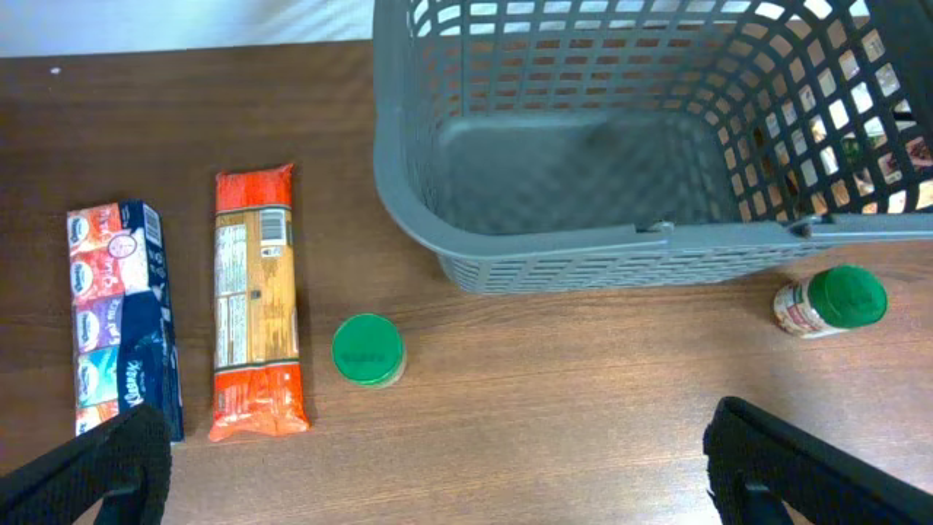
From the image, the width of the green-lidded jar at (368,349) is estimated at 0.067 m.
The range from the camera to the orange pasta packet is 0.487 m.
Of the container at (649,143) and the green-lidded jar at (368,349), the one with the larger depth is the container.
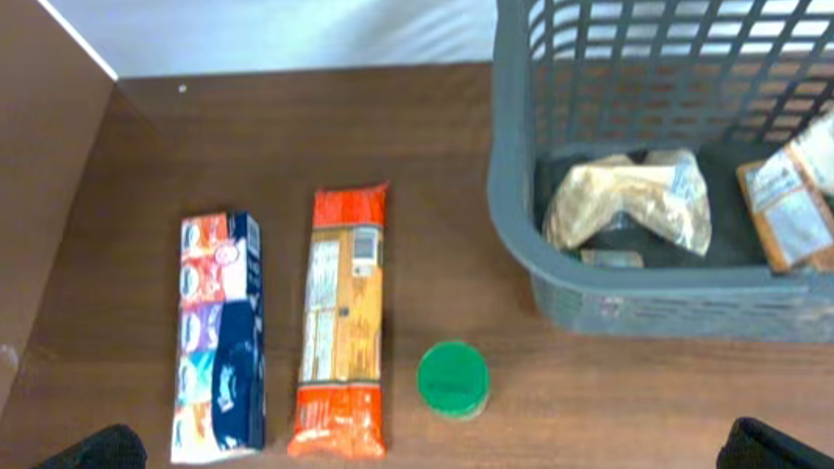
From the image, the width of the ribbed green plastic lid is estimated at 0.064 m.
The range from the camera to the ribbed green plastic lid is 0.462 m.
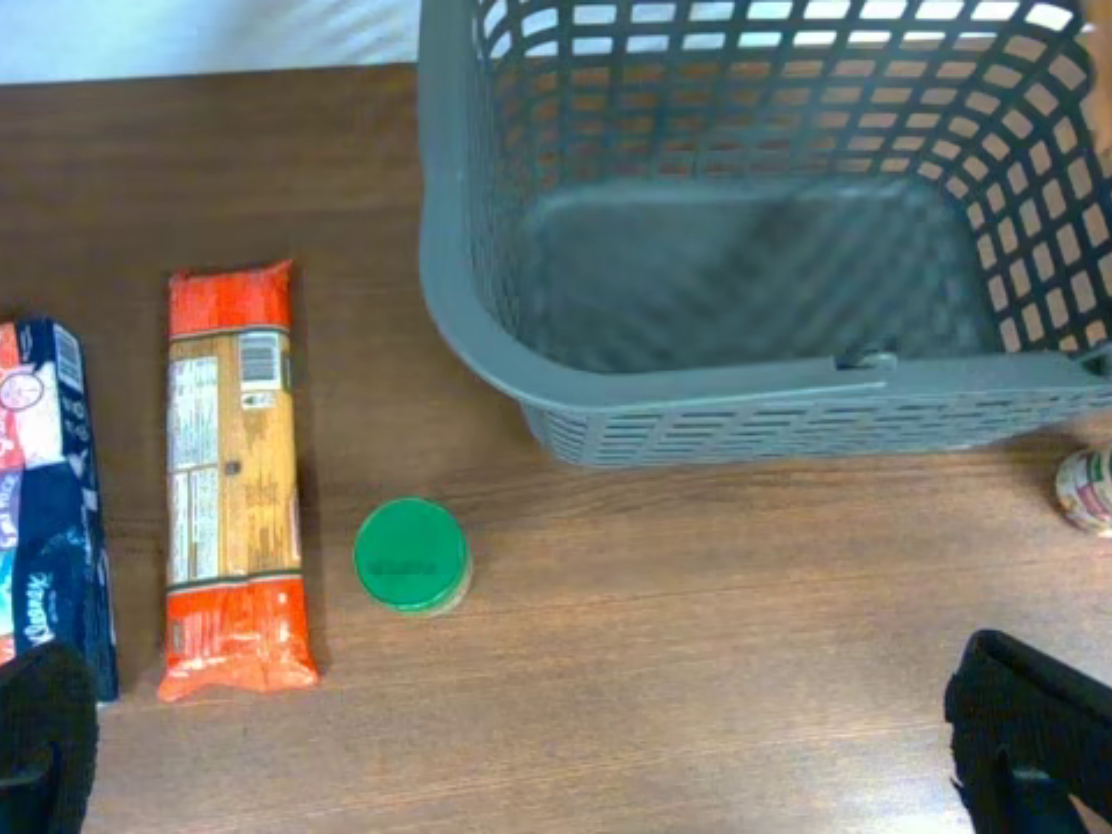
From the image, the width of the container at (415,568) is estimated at 0.067 m.
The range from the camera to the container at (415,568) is 0.444 m.
